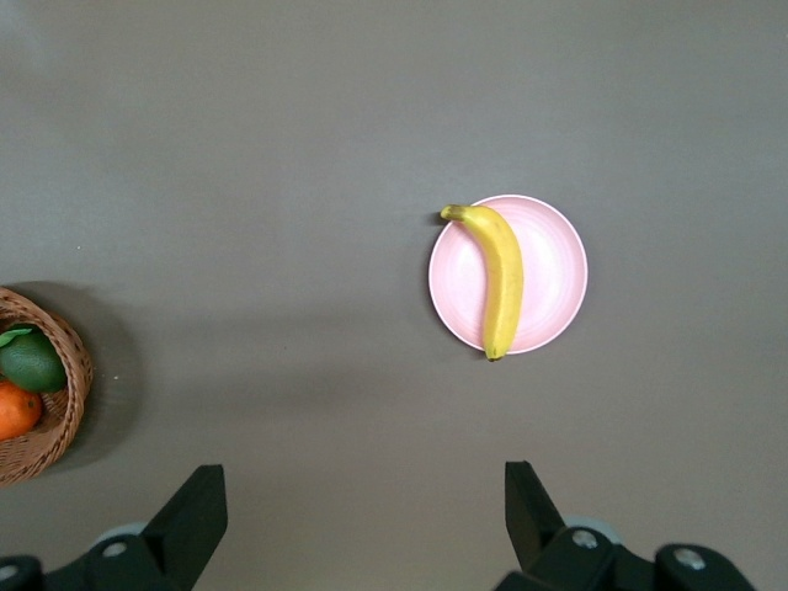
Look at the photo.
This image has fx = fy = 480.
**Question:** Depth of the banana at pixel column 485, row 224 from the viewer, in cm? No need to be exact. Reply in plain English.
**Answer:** The photo places the banana at a depth of 56 centimeters.

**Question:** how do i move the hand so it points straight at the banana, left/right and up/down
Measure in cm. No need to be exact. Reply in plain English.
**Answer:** To point right at the banana, I need to shift 12 centimeters right and 10 centimeters up.

